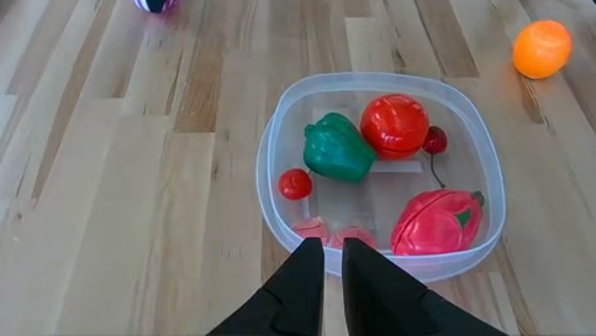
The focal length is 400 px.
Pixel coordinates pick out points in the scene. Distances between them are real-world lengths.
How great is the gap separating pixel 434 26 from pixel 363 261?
451mm

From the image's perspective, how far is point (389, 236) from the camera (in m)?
0.310

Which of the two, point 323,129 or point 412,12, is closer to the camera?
point 323,129

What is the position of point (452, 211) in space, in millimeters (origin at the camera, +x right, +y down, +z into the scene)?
(103, 30, 265)

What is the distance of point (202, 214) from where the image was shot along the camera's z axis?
318 millimetres

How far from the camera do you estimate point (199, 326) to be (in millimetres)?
267

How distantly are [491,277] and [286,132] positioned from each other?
0.673ft

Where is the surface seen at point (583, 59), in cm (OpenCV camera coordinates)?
(31.9, -12.1, 44.6)

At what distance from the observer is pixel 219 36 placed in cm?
44.7

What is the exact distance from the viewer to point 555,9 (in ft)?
1.651

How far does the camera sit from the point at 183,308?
0.275m

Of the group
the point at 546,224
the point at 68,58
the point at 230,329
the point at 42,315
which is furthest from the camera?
the point at 68,58

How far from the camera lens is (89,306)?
27.4 cm

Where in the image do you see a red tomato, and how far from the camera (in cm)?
[395, 124], 31.1 cm

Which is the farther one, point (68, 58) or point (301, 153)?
point (68, 58)

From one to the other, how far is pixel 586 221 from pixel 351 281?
1.065 ft

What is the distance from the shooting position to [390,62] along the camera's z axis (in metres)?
0.430

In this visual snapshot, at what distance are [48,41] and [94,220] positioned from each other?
0.249 meters

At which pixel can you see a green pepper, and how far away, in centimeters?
[336, 146], 30.6 centimeters
